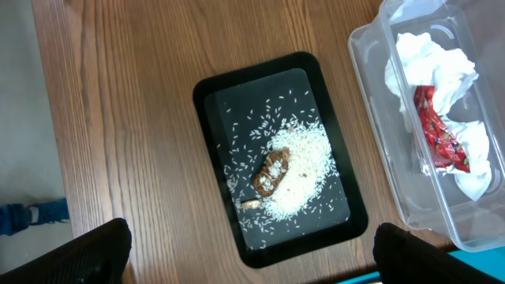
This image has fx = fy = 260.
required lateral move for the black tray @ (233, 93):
left
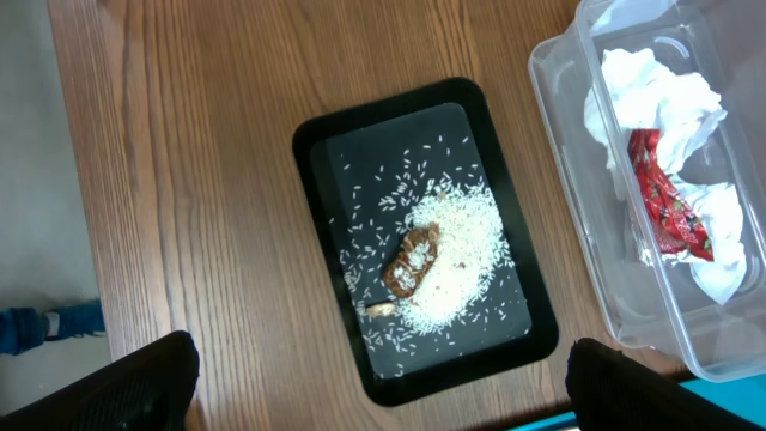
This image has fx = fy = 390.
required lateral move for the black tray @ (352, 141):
left
